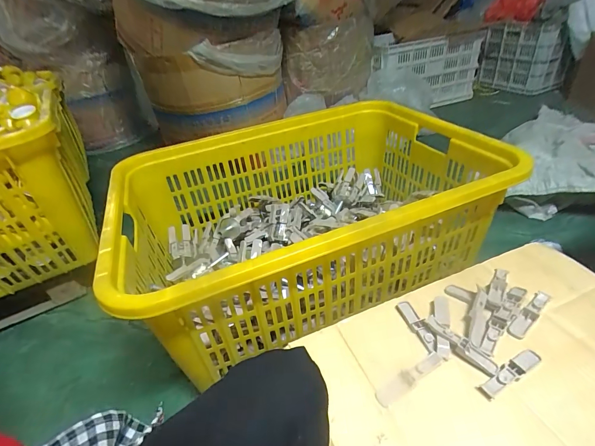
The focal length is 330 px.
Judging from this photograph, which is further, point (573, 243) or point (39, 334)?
point (573, 243)

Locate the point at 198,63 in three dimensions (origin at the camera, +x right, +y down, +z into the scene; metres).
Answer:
(-0.337, -0.542, 1.101)

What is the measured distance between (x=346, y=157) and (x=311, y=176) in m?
0.19

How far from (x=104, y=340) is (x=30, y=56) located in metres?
1.33

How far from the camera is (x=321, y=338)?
0.48 m

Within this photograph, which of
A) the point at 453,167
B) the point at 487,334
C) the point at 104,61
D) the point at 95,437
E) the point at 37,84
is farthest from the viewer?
the point at 104,61

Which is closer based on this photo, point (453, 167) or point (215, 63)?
point (453, 167)

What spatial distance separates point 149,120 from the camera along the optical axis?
1741mm

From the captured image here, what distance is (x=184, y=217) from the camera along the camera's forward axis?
0.94 metres

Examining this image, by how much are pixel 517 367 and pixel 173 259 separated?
0.77 m

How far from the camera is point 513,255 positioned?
1.874ft

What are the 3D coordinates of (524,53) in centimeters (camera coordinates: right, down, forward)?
(138.1, -103.3, 197.5)

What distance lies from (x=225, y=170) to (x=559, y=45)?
2148 mm

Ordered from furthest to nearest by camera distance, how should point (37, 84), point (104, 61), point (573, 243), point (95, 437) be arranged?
1. point (104, 61)
2. point (37, 84)
3. point (573, 243)
4. point (95, 437)

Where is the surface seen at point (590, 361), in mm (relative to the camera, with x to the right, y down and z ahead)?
(375, 177, 415)

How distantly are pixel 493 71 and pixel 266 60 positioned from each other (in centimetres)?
171.6

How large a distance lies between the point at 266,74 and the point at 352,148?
1.634ft

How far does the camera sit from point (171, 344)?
1.778 ft

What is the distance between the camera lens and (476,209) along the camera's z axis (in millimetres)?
644

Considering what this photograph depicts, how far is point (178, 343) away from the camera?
0.54 m

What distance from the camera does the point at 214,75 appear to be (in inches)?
45.93

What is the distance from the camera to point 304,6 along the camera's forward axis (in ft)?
4.27

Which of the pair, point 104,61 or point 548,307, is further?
point 104,61
